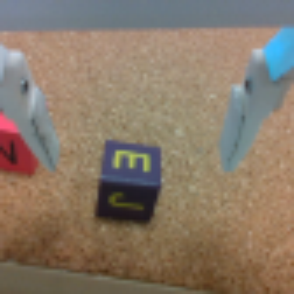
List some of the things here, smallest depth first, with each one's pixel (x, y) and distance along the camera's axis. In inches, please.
1. dark purple letter cube: [131, 173]; 8.3 in
2. red letter cube: [15, 155]; 9.1 in

